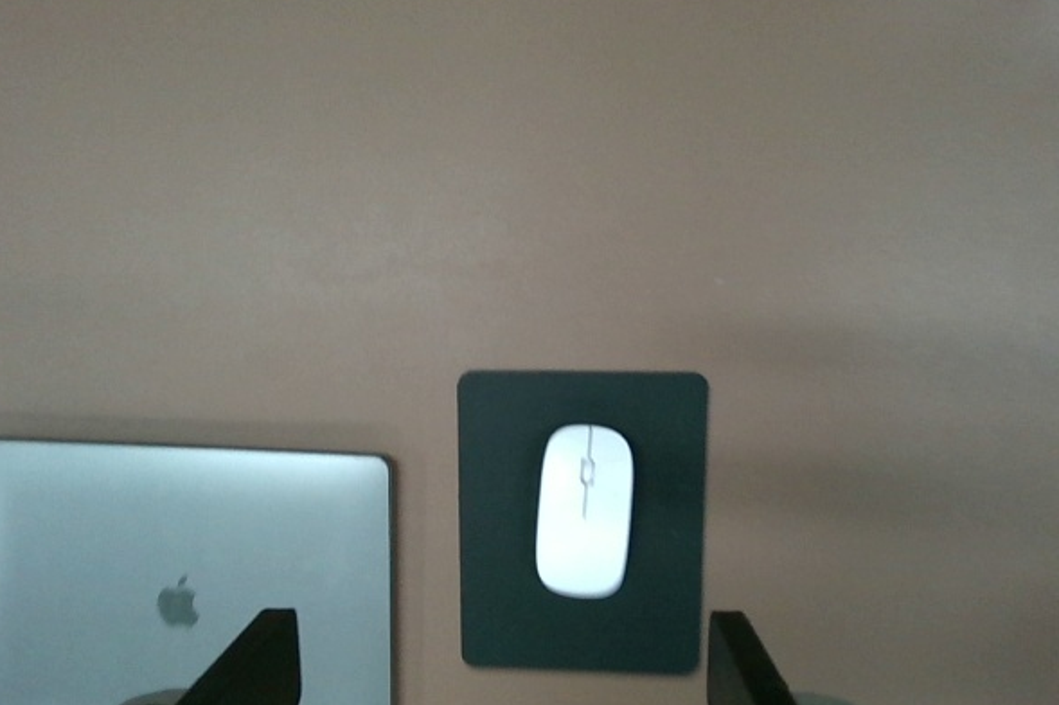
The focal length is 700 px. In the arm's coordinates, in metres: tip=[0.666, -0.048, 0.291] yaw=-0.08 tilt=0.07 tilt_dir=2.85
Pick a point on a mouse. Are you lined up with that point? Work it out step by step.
Mouse: at (587, 466)
Spot straight below the gripper: (560, 449)
Gap right in the image: about 0.017 m
Gap up in the image: about -0.011 m
Image right, in the arm's axes = (cos(yaw), sin(yaw)) = (cos(-0.08), sin(-0.08)) = (0.997, -0.080)
Image up, in the arm's axes = (-sin(yaw), cos(yaw)) = (0.080, 0.997)
Move = gap right * image right + gap up * image up = 0.017 * (0.997, -0.080) + (-0.011) * (0.080, 0.997) = (0.016, -0.012) m
Target = tip + move = (0.666, -0.048) + (0.016, -0.012) = (0.682, -0.060) m
Distance to move = sqrt(0.016^2 + (-0.012)^2) = 0.02000 m
Lined up (within 0.02 m)? 0.02000 >= 0.02, so no
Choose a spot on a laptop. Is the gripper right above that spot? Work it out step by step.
Laptop: at (123, 560)
Spot straight below the gripper: (560, 449)
Gap right in the image: about -0.305 m
Gap up in the image: about -0.079 m
Image right, in the arm's axes = (cos(yaw), sin(yaw)) = (cos(-0.08), sin(-0.08)) = (0.997, -0.080)
Image up, in the arm's axes = (-sin(yaw), cos(yaw)) = (0.080, 0.997)
Move = gap right * image right + gap up * image up = -0.305 * (0.997, -0.080) + (-0.079) * (0.080, 0.997) = (-0.310, -0.054) m
Target = tip + move = (0.666, -0.048) + (-0.310, -0.054) = (0.356, -0.102) m
Distance to move = sqrt((-0.310)^2 + (-0.054)^2) = 0.315 m
Lined up (within 0.02 m)? 0.315 >= 0.02, so no
